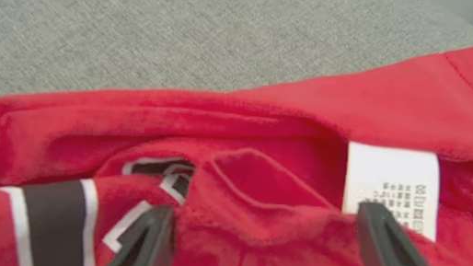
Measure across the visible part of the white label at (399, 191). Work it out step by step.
Physical size: about 2.6 cm
Edge pixels: (345, 184), (438, 197)
Apparent size = sqrt((438 - 345)^2 + (197 - 184)^2) = 94 px
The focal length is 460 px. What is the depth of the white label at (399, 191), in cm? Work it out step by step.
Distance from the camera = focal length * physical size / apparent size = 460 * 2.6 / 94 = 12.7 cm
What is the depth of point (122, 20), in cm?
20.8
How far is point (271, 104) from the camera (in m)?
0.118
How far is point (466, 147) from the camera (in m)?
0.129
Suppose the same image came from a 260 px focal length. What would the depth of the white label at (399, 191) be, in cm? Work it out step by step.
Distance from the camera = focal length * physical size / apparent size = 260 * 2.6 / 94 = 7.2 cm
